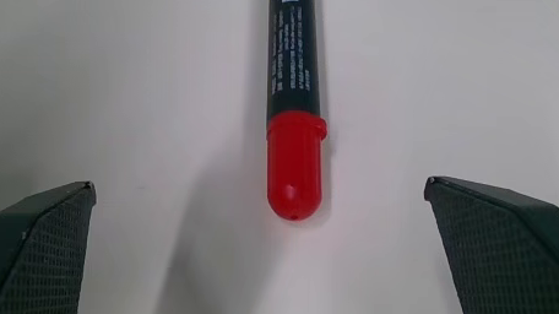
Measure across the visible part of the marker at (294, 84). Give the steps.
Real size ≈ 1.6 cm
Edge pixels: (267, 84), (319, 84)
Size in the image = 319 − 267 = 52 px
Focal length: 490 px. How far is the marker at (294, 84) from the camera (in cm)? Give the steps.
Distance from the camera = focal length × real size / size in the image = 490 × 1.6 / 52 = 15.1 cm
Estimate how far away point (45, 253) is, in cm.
7.4
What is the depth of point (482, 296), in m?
0.08
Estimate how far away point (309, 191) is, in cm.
13.0
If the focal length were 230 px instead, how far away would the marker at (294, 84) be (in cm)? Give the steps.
Distance from the camera = focal length × real size / size in the image = 230 × 1.6 / 52 = 7.1 cm
